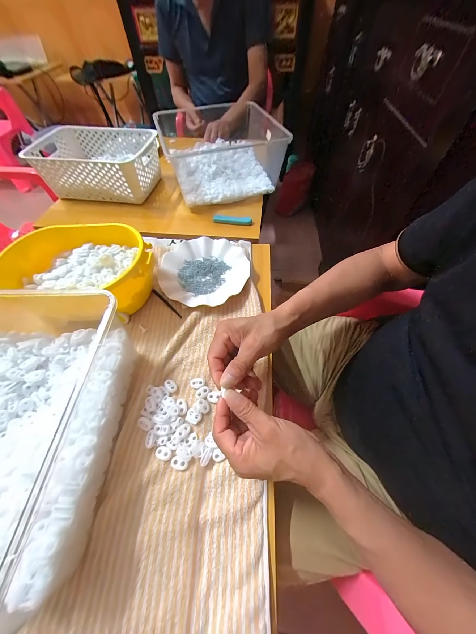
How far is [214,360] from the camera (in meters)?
0.274

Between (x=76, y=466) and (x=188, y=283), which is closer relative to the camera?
(x=76, y=466)

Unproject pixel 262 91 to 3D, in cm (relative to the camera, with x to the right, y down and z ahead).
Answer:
(12.0, -111.1, 109.0)

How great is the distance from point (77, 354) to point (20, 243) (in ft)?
0.765

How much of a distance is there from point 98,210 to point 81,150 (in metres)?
0.241

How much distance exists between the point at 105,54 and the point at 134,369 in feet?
7.823

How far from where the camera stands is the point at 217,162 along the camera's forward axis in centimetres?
67.5

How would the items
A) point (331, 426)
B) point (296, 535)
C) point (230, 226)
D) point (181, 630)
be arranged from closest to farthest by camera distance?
1. point (181, 630)
2. point (296, 535)
3. point (331, 426)
4. point (230, 226)

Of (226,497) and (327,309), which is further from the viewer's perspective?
(327,309)

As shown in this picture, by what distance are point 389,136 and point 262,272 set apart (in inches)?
19.85

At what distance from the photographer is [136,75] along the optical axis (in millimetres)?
1368

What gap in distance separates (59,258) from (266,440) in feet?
1.563

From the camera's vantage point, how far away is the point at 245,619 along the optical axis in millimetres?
217

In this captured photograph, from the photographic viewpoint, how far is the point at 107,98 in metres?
1.583

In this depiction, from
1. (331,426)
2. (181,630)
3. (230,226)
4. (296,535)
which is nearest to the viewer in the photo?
(181,630)

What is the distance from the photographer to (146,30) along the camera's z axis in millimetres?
1113

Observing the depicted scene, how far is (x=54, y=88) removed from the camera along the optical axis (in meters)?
1.503

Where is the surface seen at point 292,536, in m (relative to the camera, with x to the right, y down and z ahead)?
(0.068, 0.274, 0.276)

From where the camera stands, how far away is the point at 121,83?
1456mm

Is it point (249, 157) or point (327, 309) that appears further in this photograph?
point (249, 157)

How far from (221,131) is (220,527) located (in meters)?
1.149

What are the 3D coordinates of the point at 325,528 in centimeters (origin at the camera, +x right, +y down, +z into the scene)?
(11.2, 27.2, 28.4)

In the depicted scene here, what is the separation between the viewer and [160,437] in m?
0.304
